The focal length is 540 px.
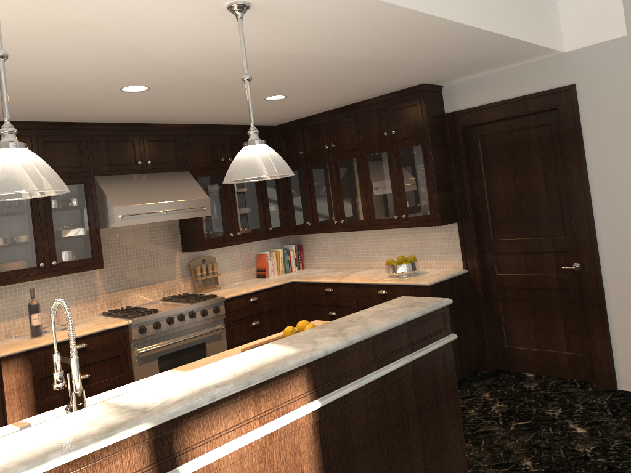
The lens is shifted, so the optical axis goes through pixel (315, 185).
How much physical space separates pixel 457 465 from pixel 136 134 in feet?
12.3

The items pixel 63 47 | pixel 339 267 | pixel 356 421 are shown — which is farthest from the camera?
pixel 339 267

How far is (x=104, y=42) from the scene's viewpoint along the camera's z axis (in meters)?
2.70

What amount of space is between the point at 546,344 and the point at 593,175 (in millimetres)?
1478

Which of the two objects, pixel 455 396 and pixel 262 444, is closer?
pixel 262 444

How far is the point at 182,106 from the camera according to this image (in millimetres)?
4486

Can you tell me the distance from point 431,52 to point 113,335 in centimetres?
324

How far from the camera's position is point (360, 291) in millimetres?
5037

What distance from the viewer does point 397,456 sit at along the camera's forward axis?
8.02 ft

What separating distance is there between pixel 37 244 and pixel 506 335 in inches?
157

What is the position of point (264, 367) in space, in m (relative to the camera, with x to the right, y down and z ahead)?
(-0.19, 0.67, 2.00)

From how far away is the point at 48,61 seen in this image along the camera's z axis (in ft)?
9.46

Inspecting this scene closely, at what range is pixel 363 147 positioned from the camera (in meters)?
5.30

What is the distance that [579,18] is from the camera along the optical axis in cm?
411

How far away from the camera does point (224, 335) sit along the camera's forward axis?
5011mm

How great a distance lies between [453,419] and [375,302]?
2159 mm

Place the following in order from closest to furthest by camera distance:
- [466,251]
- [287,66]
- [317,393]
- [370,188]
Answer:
1. [317,393]
2. [287,66]
3. [466,251]
4. [370,188]

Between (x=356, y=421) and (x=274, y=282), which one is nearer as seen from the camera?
(x=356, y=421)

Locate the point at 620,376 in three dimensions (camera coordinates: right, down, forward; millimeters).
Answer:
(2283, 1435, 4076)

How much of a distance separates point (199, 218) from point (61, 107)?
178 cm

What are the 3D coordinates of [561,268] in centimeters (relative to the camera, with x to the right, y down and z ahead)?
(200, 68, 442)

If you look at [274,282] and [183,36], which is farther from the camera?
[274,282]

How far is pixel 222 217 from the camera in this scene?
218 inches
